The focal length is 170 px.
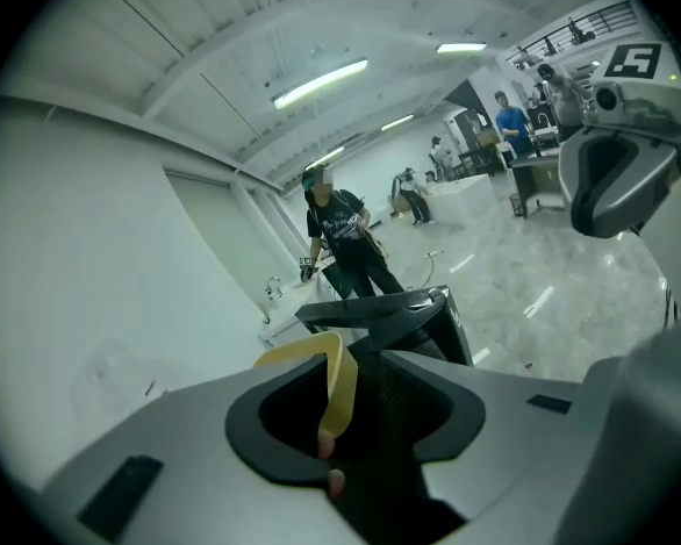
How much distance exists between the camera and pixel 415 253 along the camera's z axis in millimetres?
2681

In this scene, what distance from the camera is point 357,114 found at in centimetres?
316.7

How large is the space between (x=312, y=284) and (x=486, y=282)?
1.652 m

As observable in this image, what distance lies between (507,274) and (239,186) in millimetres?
3680

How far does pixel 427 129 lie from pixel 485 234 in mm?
4614

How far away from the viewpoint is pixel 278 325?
47.41 inches

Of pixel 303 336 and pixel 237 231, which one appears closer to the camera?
pixel 303 336

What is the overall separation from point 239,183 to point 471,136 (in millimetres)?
6118

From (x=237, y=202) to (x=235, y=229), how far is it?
2.726 ft

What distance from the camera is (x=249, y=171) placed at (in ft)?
9.058

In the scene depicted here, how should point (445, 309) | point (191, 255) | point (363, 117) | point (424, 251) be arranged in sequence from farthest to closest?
1. point (363, 117)
2. point (424, 251)
3. point (191, 255)
4. point (445, 309)

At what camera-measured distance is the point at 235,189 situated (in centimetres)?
245.1

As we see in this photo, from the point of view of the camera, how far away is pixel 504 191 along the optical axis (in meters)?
2.507

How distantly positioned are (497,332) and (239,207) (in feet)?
11.338

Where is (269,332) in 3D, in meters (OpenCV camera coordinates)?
(-0.525, 0.442, 1.208)

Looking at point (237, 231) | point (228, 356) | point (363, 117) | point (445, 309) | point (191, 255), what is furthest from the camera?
point (363, 117)

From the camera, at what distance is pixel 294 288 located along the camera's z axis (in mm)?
1782

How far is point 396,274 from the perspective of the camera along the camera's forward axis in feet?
8.205

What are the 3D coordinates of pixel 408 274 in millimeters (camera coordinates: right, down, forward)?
(937, 33, 2318)

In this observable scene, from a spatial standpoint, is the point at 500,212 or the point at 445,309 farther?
the point at 500,212

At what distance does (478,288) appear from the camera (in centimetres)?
138.8

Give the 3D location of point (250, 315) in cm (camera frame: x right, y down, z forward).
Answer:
(-68.8, 32.8, 124.9)

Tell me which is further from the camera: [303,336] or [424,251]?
[424,251]
